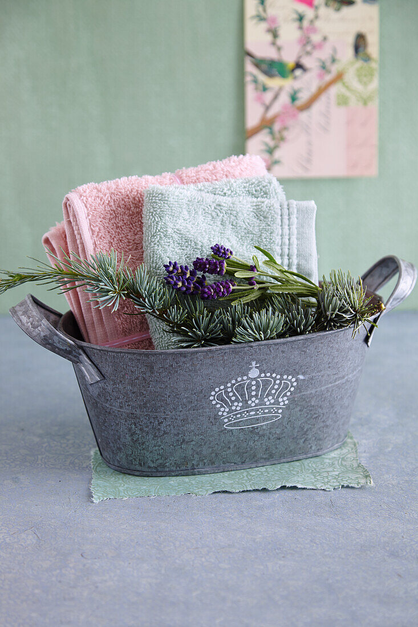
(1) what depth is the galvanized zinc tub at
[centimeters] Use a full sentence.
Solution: The scene depth at the galvanized zinc tub is 66.0 cm.
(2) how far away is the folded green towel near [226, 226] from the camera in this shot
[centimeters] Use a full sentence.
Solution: Measured from the camera, the folded green towel near [226, 226] is 68.5 cm away.
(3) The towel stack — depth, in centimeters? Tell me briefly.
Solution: The depth of the towel stack is 67.1 cm.
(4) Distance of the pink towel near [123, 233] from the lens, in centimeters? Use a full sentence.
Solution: The pink towel near [123, 233] has a depth from the camera of 69.0 cm.
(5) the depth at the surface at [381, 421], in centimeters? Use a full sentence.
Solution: From the viewpoint of this photo, the surface at [381, 421] is 81.7 cm away.
